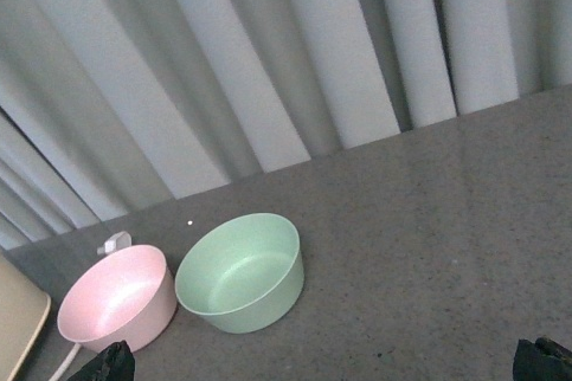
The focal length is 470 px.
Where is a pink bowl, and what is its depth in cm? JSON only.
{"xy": [122, 299], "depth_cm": 49.5}
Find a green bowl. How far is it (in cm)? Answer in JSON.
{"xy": [240, 276], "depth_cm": 45.4}
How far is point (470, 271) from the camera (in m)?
0.36
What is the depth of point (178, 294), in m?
0.40
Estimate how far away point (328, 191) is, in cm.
50.9
